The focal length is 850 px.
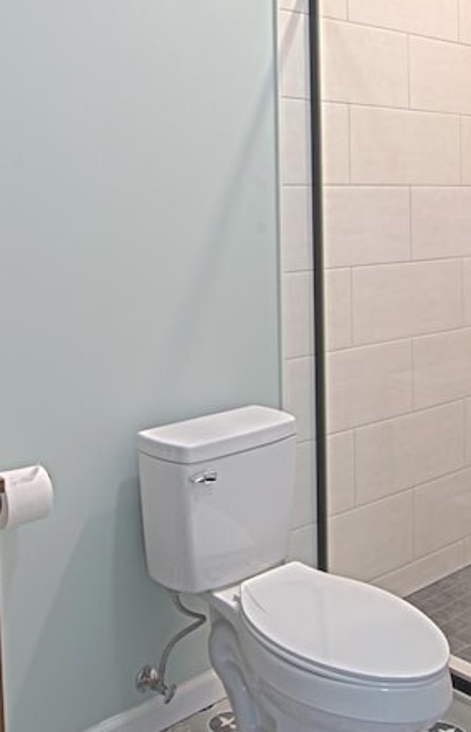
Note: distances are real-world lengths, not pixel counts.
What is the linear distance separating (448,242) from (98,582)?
1.45 m

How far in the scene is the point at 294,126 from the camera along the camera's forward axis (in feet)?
7.29

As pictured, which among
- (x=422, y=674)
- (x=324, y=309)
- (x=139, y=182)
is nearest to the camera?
(x=422, y=674)

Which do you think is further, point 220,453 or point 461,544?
point 461,544

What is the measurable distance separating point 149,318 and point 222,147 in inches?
18.5

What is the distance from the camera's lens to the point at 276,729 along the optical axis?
1808mm

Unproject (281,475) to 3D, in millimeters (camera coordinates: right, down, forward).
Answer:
(105, 252, 2061)

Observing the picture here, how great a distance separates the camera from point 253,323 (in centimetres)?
221

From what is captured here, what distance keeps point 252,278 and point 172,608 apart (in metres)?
0.85

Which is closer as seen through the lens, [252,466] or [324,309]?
[252,466]

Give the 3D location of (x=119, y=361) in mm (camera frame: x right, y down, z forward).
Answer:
(-268, -15, 1942)

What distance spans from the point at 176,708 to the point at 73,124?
1.43m

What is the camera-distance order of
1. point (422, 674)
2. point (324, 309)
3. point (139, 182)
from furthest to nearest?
point (324, 309) > point (139, 182) > point (422, 674)

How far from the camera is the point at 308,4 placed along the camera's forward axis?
2.20m

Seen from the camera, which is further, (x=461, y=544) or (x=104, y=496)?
(x=461, y=544)

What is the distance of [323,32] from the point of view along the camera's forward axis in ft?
7.31

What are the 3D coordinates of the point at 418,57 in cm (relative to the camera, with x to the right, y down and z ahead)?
(54, -92, 248)

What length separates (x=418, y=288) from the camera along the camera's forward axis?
8.44 feet

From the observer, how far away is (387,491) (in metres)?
2.58

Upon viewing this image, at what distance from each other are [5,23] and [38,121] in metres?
0.21

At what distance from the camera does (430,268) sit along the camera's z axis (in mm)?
2593

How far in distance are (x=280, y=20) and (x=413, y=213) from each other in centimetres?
72

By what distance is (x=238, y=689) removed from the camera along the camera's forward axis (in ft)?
6.39
